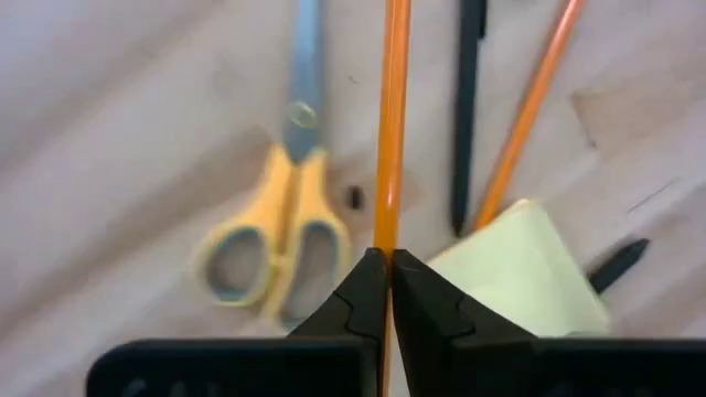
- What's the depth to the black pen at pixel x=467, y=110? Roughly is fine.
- 19 cm.
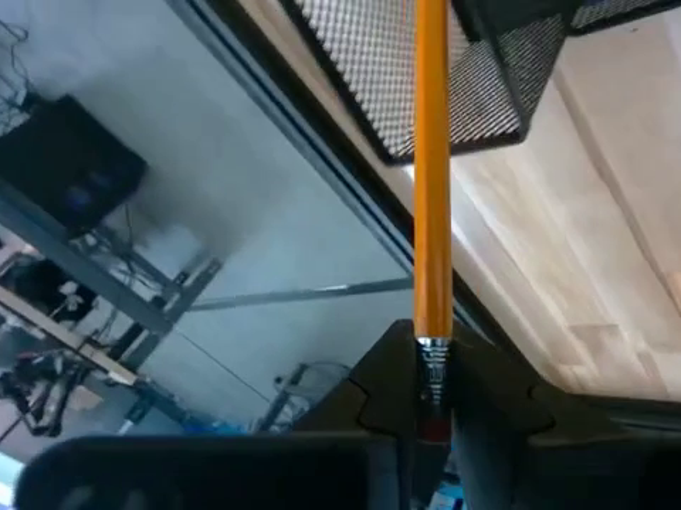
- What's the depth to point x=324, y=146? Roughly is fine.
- 33 cm.
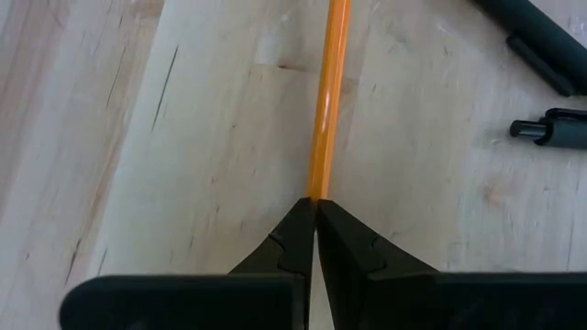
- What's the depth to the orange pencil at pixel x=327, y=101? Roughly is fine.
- 11 cm.
